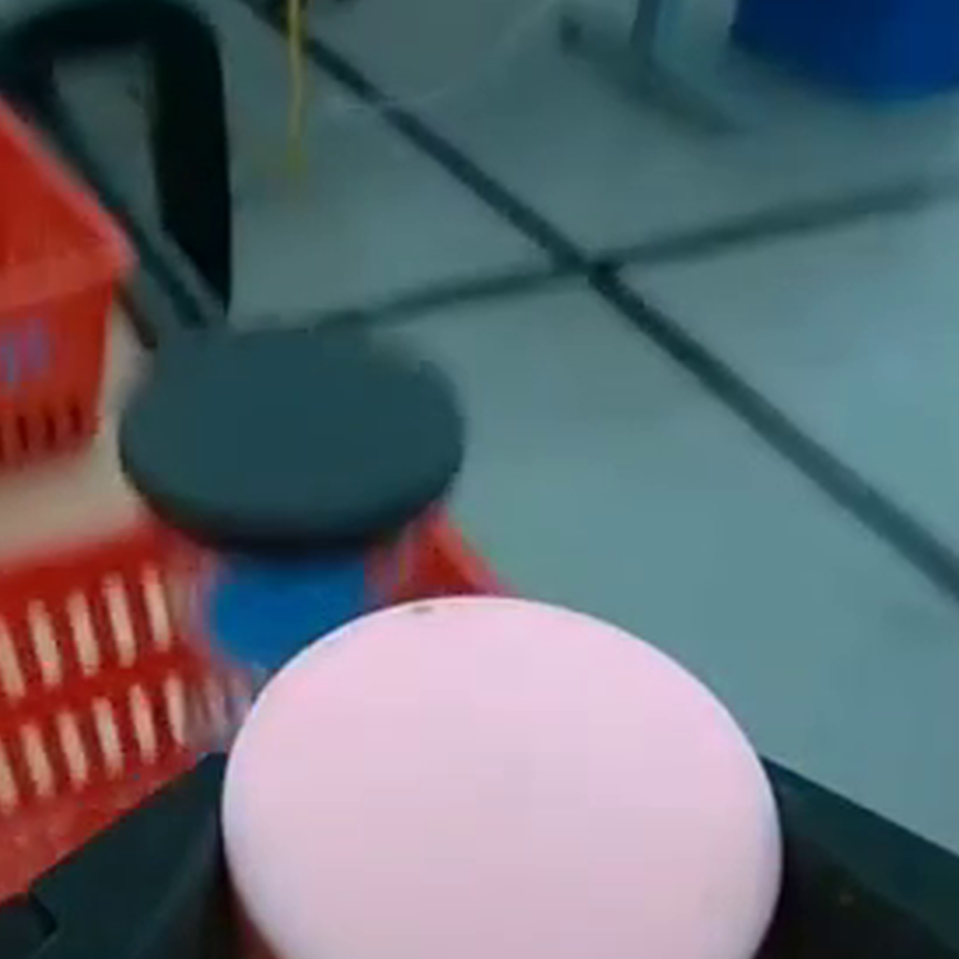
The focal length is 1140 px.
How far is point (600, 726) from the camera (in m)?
0.091
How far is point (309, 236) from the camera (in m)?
2.105
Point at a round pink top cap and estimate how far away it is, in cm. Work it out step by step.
Pixel: (498, 806)
Edges: (229, 850), (778, 850)
Size in the image = 778 - 229 = 549 px
Real size ~ 4.2 cm
Depth = focal length * real size / size in the image = 1140 * 4.2 / 549 = 8.7 cm
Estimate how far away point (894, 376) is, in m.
1.818
